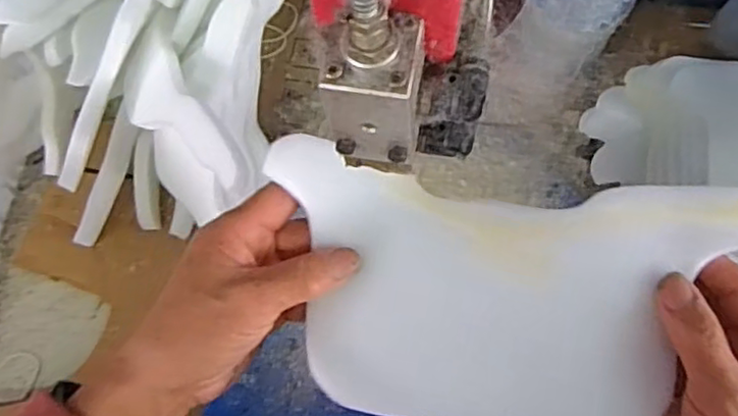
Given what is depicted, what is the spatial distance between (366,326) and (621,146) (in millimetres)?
283

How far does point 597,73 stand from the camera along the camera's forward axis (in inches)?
23.04

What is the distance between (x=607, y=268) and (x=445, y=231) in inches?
3.33

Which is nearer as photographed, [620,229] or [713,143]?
[620,229]

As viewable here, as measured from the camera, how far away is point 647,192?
0.328 metres

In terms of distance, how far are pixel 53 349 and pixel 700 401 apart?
488 millimetres

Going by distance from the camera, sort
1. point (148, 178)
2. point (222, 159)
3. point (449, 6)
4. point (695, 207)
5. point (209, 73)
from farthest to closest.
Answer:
point (148, 178) > point (209, 73) > point (222, 159) > point (695, 207) > point (449, 6)

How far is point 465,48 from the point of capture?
273 millimetres

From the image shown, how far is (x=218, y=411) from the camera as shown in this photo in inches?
19.63

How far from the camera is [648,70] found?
491mm

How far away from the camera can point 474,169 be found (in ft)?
1.821

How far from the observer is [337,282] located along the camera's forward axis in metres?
0.349

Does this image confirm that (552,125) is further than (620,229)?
Yes

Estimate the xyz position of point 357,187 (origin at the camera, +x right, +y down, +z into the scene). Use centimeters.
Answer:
(-0.6, -1.1, 35.6)

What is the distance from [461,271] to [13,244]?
0.414m

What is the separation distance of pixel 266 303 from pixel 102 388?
0.087 meters

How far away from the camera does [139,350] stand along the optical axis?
0.321 m

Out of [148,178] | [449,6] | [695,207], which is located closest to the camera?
[449,6]

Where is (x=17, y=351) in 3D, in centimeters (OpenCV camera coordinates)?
(-28.8, 11.8, 55.0)

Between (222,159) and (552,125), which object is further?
(552,125)

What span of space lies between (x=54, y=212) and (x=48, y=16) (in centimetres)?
15.9

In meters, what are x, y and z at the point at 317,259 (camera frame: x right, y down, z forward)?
(-0.027, 0.027, 0.344)

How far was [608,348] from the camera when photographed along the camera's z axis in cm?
32.6
